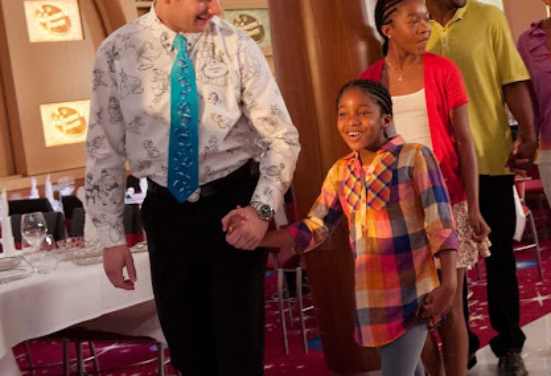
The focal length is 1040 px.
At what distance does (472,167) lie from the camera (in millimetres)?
3584

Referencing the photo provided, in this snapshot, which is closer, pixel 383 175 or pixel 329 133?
pixel 383 175

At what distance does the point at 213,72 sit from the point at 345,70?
1.44m

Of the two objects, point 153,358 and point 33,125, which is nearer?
point 153,358

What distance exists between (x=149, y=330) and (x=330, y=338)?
2.68 ft

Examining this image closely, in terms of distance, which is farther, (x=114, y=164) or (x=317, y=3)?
(x=317, y=3)

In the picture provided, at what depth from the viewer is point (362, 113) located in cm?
295

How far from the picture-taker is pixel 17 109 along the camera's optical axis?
11.7 m

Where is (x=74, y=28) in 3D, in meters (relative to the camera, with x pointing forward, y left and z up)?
(12.31, 2.33, 1.86)

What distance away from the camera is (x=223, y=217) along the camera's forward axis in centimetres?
296

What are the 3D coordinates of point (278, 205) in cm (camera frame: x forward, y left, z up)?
(299, -1, -5)

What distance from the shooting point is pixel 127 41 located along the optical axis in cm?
310

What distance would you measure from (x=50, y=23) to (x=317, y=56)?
8.19 metres

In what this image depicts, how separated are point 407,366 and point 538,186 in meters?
5.38

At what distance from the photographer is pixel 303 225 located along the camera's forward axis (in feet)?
9.83

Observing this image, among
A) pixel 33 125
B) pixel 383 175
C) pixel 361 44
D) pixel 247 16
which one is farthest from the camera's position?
pixel 247 16

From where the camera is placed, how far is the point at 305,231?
2984 mm

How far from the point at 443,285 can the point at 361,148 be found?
0.45 m

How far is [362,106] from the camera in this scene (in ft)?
9.69

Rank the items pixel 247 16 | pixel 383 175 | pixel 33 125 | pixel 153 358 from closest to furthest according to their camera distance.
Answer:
pixel 383 175 → pixel 153 358 → pixel 33 125 → pixel 247 16

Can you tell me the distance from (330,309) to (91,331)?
1.01m

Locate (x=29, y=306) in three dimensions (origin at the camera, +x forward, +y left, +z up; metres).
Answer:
(3.75, 0.85, -0.41)

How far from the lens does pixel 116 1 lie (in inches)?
489
